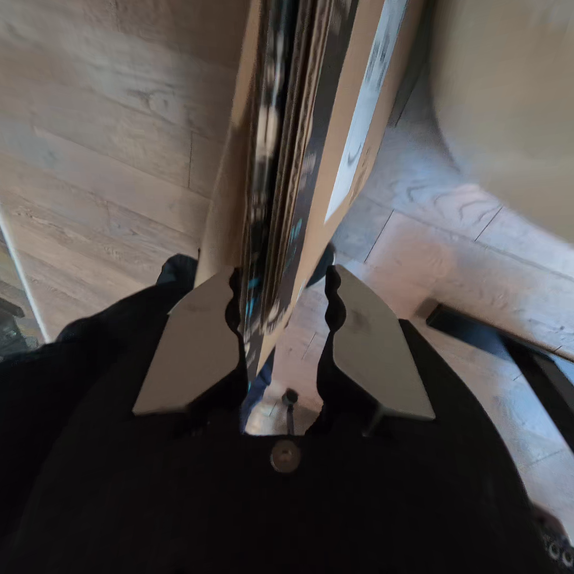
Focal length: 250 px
Operator: closer to camera: the spot at pixel (304, 21) or the spot at pixel (432, 230)? Tell me briefly.
Robot: Going with the spot at pixel (304, 21).
Operator: closer to camera: the spot at pixel (335, 189) or the spot at pixel (338, 201)? Tell me briefly.
Robot: Going with the spot at pixel (335, 189).
Operator: closer to camera: the spot at pixel (256, 419) or the spot at pixel (544, 263)? Tell me briefly.
Robot: Going with the spot at pixel (544, 263).
Operator: What is the distance between the camera and the spot at pixel (403, 298), in cm? Tell me briefly.
Robot: 74.4 centimetres from the camera.
Operator: I need the actual distance from the spot at pixel (544, 263) to the spot at pixel (256, 419), not the on-screen one. (in cm) Tell me briefly.
Robot: roughly 129.7 centimetres
Operator: Could you tell me how far apart the spot at pixel (304, 21) and the spot at pixel (338, 201) really are, in cm? Tell me briefly.
Robot: 15.7 centimetres
Operator: how far away is the spot at pixel (432, 230) from the spot at pixel (403, 298)
(in cm) Tell me briefly.
Robot: Close to 21.3 centimetres.
